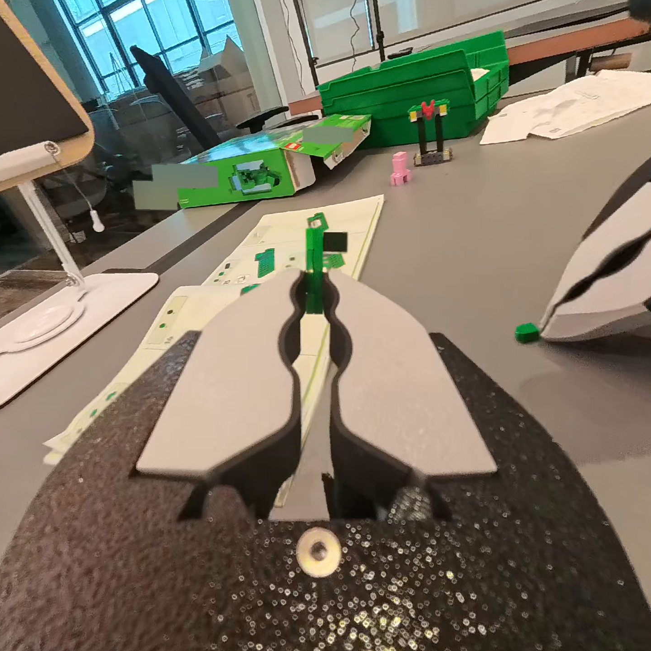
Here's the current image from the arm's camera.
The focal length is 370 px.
Depth to the point at (384, 10), please. 3.40 metres
Depth to the point at (197, 36), please. 4.00 metres
Depth to the point at (39, 273), please. 2.84 metres
Depth to the point at (104, 437), please. 0.07 metres
Depth to the point at (109, 108), please. 3.46 metres
Depth to the point at (138, 495), please. 0.06 metres
The point at (122, 215): more than 1 metre from the lens or not? Yep
Could you tell me how far apart the point at (138, 495) and the point at (109, 108) really are? 4.60 metres
